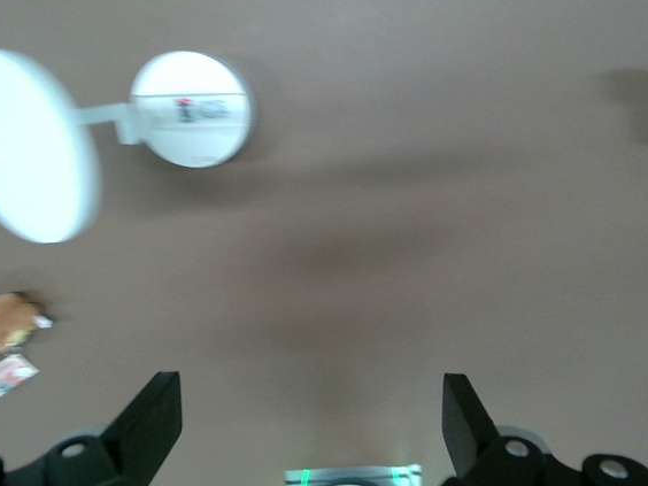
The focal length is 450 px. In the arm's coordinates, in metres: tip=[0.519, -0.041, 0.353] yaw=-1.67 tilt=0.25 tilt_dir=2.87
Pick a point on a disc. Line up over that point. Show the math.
Disc: pixel (28, 147)
Going straight down, the gripper lands at: (345, 167)
Error right in the picture ~ -0.179 m
Error up in the picture ~ 0.069 m
Picture right, in the arm's axes = (cos(yaw), sin(yaw)) = (cos(-1.67), sin(-1.67)) = (-0.099, -0.995)
Picture up, in the arm's axes = (-sin(yaw), cos(yaw)) = (0.995, -0.099)
Move = error right * picture right + error up * picture up = -0.179 * (-0.099, -0.995) + 0.069 * (0.995, -0.099) = (0.086, 0.171) m
New position = tip + move = (0.519, -0.041) + (0.086, 0.171) = (0.605, 0.130) m
Length of the move = sqrt(0.086**2 + 0.171**2) = 0.191 m
Already lined up (within 0.02 m)? 0.191 >= 0.02, so no
